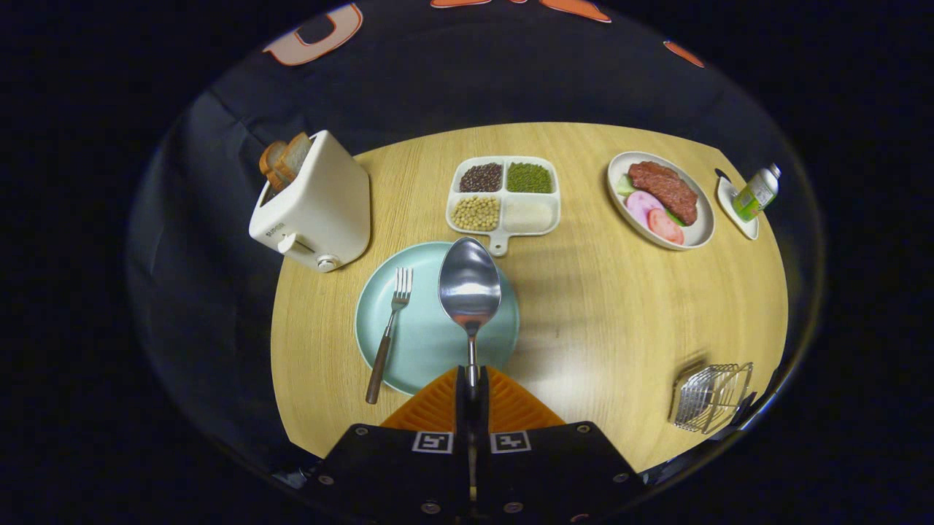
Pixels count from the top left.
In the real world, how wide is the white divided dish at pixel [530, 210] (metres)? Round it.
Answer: 0.16
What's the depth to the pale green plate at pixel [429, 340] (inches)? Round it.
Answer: 11
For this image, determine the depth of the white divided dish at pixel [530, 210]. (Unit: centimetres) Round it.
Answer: 31
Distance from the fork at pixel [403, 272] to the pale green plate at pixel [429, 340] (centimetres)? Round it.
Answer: 11
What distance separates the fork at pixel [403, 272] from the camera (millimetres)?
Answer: 306
